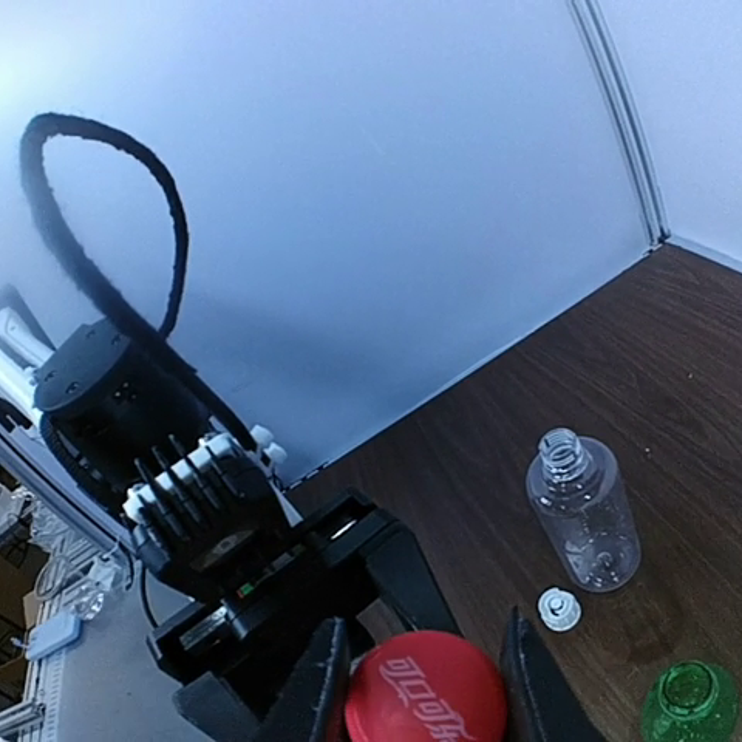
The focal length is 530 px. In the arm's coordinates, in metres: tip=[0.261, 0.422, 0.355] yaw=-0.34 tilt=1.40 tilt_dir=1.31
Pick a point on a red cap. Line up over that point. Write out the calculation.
Red cap: at (427, 687)
Where the gripper would land: (424, 649)
Error right in the image ≈ 0.004 m
Error up in the image ≈ -0.011 m
Image right, in the arm's axes = (cos(yaw), sin(yaw)) = (cos(-0.34), sin(-0.34)) = (0.943, -0.333)
Image up, in the arm's axes = (-sin(yaw), cos(yaw)) = (0.333, 0.943)
Move = error right · image right + error up · image up = 0.004 · (0.943, -0.333) + (-0.011) · (0.333, 0.943) = (0.000, -0.012) m
Goal = tip + move = (0.261, 0.422) + (0.000, -0.012) = (0.261, 0.410) m
Distance to move = √(0.000² + (-0.012)²) = 0.012 m
Lined up to begin with (within 0.02 m)? 0.012 < 0.02, so yes
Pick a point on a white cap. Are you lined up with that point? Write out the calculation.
White cap: at (560, 611)
Where the gripper would land: (424, 649)
Error right in the image ≈ -0.022 m (measured in the arm's xy plane; from this camera angle, the point appears right of the landing spot)
Error up in the image ≈ 0.163 m
Image right, in the arm's axes = (cos(yaw), sin(yaw)) = (cos(-0.34), sin(-0.34)) = (0.943, -0.333)
Image up, in the arm's axes = (-sin(yaw), cos(yaw)) = (0.333, 0.943)
Move = error right · image right + error up · image up = -0.022 · (0.943, -0.333) + 0.163 · (0.333, 0.943) = (0.034, 0.161) m
Goal = tip + move = (0.261, 0.422) + (0.034, 0.161) = (0.295, 0.583) m
Distance to move = √(0.034² + 0.161²) = 0.165 m
Lined up (within 0.02 m)? 0.165 ≥ 0.02, so no
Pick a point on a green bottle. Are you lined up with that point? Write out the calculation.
Green bottle: at (691, 704)
Where the gripper would land: (424, 649)
Error right in the image ≈ 0.053 m
Error up in the image ≈ 0.021 m (measured in the arm's xy plane; from this camera angle, the point appears below the landing spot)
Image right, in the arm's axes = (cos(yaw), sin(yaw)) = (cos(-0.34), sin(-0.34)) = (0.943, -0.333)
Image up, in the arm's axes = (-sin(yaw), cos(yaw)) = (0.333, 0.943)
Move = error right · image right + error up · image up = 0.053 · (0.943, -0.333) + 0.021 · (0.333, 0.943) = (0.057, 0.002) m
Goal = tip + move = (0.261, 0.422) + (0.057, 0.002) = (0.318, 0.424) m
Distance to move = √(0.057² + 0.002²) = 0.057 m
Lined up (within 0.02 m)? 0.057 ≥ 0.02, so no
